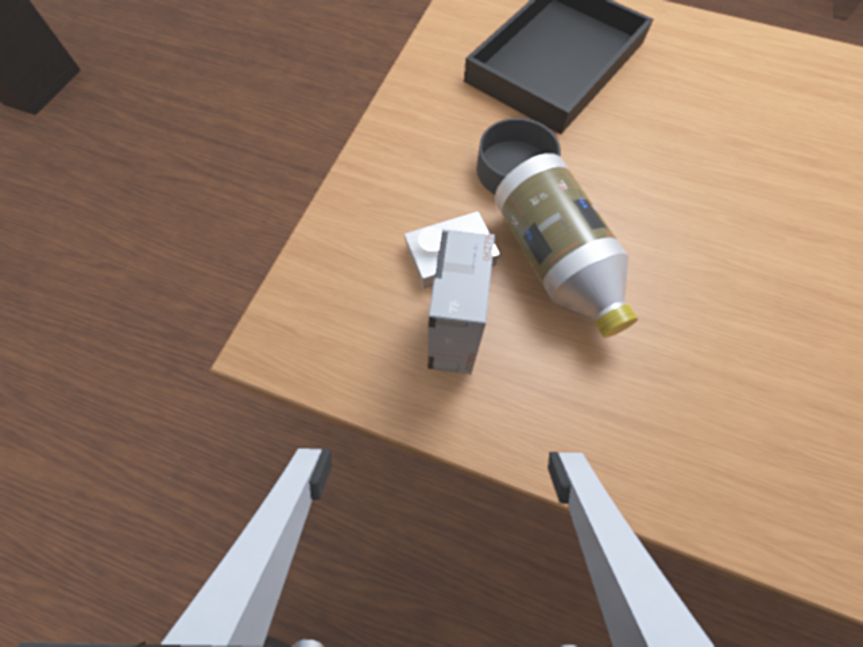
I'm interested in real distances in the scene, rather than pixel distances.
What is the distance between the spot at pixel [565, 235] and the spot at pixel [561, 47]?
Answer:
around 318 mm
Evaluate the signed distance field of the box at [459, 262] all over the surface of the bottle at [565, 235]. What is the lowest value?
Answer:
around 49 mm
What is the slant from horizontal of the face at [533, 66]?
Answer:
around 0°
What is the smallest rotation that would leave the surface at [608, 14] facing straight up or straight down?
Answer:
around 90°
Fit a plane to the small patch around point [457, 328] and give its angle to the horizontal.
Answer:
around 90°
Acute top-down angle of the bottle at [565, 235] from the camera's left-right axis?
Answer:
around 67°
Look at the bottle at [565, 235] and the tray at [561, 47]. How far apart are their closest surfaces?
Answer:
around 86 mm
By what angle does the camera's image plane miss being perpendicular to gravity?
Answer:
around 24°
